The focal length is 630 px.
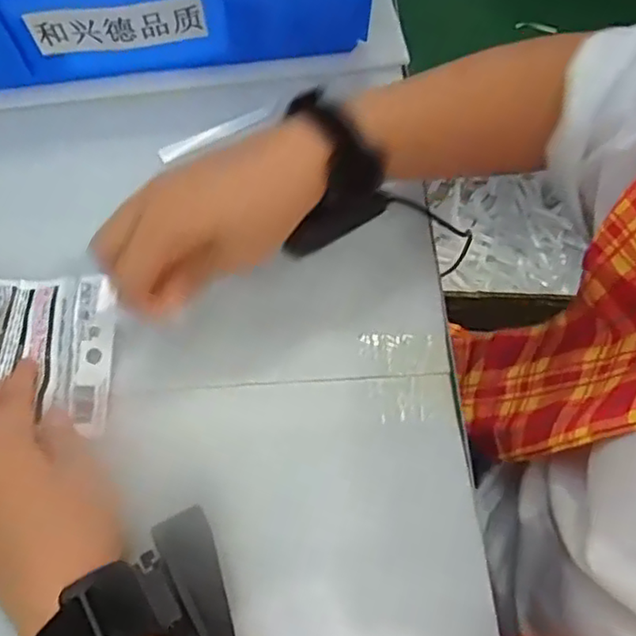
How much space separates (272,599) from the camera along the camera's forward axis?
33.6 cm

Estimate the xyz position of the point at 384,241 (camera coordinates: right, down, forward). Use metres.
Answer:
(0.044, -0.051, 0.415)

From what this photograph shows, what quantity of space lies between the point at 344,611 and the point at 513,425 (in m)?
0.16

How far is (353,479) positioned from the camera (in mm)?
372

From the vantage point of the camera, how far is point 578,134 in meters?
0.34

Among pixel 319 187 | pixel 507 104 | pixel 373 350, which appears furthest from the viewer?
pixel 373 350

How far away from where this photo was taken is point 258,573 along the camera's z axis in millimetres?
341

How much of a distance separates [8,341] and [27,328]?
0.52 inches

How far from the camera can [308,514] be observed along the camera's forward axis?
14.23 inches

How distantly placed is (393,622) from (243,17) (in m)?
0.39

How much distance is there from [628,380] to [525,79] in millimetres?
176

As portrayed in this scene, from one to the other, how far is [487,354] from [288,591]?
240 mm

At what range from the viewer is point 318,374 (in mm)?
387

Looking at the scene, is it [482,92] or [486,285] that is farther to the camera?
[486,285]

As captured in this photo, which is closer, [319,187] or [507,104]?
[319,187]

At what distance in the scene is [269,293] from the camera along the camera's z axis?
0.40 m

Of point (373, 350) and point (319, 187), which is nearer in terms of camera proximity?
point (319, 187)

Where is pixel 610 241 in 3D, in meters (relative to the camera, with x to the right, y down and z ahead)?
(0.153, -0.041, 0.332)

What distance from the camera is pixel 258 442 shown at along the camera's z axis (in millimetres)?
373

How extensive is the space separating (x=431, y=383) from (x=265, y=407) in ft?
0.33

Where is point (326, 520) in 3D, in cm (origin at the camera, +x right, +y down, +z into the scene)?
(0.4, 11.2, 36.1)

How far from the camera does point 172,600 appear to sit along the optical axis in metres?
0.31

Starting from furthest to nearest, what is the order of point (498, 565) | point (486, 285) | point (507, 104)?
point (486, 285)
point (498, 565)
point (507, 104)
